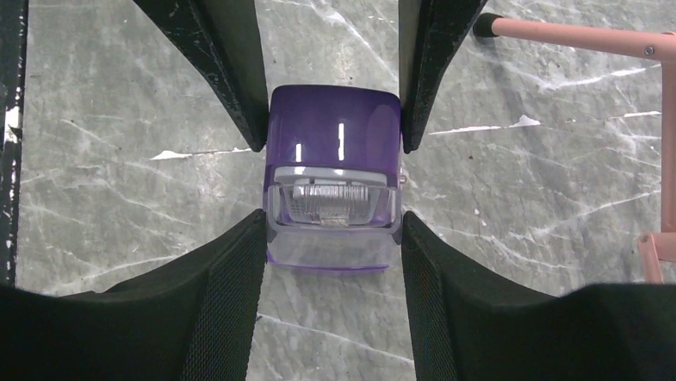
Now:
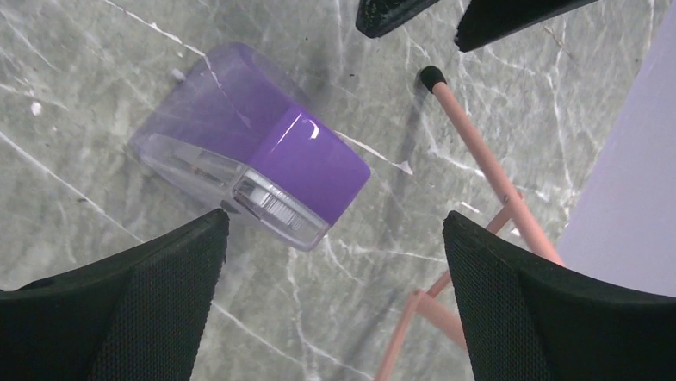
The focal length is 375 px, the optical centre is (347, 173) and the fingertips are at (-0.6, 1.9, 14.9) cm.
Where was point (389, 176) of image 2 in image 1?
[515, 140]
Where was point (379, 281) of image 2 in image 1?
[592, 254]
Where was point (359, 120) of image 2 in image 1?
[445, 110]
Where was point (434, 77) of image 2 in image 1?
[487, 21]
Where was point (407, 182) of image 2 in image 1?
[541, 134]
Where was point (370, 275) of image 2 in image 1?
[575, 253]
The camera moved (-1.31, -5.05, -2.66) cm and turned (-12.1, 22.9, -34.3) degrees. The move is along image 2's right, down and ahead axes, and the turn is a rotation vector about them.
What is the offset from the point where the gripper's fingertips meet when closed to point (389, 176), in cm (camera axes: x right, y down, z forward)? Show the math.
Match in image 1: (515, 140)
Lens distortion: small
With the camera's turn undone = (515, 140) rotated by (12.1, -22.9, 34.3) degrees = (377, 121)
Disparity in y = 121 - 176 = -55 px
Pixels from centre = 121 - 173 = -52 px
Depth = (focal length * move down - pixels from centre * move ahead) / disparity = (375 * (-5.05) - (-52) * (-2.66)) / (-55) = (-1893.75 - 138.32) / (-55) = -2032.07 / (-55) = 36.9 cm
Right of the camera = (x - centre x) * depth / focal length = (389 - 347) * 36.9 / 375 = 4.1 cm
Down from the camera = (y - centre y) * depth / focal length = (176 - 173) * 36.9 / 375 = 0.3 cm
From the fingertips = (right, down, depth) - fingertips = (4.1, 0.3, 36.9) - (-0.6, 1.9, 14.9) = (4.7, -1.6, 22.0) cm
If I closed now, would that point be between the fingertips? no
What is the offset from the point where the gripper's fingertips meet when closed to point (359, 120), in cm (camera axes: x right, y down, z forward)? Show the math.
Match in image 1: (445, 110)
Lens distortion: small
With the camera's turn undone = (445, 110) rotated by (12.1, -22.9, 34.3) degrees = (344, 57)
Disparity in y = 57 - 120 = -63 px
Pixels from centre = 57 - 173 = -116 px
Depth = (focal length * move down - pixels from centre * move ahead) / disparity = (375 * (-5.05) - (-116) * (-2.66)) / (-63) = (-1893.75 - 308.56) / (-63) = -2202.31 / (-63) = 35.0 cm
Right of the camera = (x - centre x) * depth / focal length = (359 - 347) * 35.0 / 375 = 1.1 cm
Down from the camera = (y - centre y) * depth / focal length = (120 - 173) * 35.0 / 375 = -4.9 cm
From the fingertips = (right, down, depth) - fingertips = (1.1, -4.9, 35.0) - (-0.6, 1.9, 14.9) = (1.7, -6.8, 20.1) cm
If I closed now, would that point be between the fingertips? no
